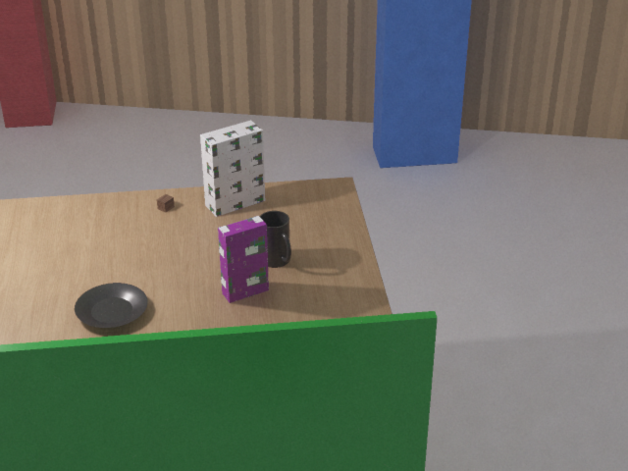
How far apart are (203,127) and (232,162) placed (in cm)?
238.2

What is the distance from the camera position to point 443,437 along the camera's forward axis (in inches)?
129.60

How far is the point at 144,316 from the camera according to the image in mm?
2349

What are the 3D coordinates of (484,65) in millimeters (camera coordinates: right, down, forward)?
(767, -767, 4743)

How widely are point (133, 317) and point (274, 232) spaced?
378mm

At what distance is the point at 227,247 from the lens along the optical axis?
2.300 m

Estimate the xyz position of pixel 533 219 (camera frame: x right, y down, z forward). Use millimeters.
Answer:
(897, -66, 4305)

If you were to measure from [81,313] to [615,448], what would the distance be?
1.778 metres

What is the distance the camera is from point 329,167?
465.1 centimetres

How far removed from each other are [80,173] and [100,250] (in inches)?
84.22

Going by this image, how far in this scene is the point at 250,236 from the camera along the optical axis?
2317mm

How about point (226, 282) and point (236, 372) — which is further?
point (226, 282)

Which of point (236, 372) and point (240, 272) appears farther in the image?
point (240, 272)

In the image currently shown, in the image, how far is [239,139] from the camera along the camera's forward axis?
2.599 metres

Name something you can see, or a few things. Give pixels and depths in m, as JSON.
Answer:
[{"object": "mug", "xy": [278, 237], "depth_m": 2.452}, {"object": "box", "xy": [233, 168], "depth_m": 2.632}]

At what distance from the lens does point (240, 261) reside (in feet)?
7.675

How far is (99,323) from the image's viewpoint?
7.592ft
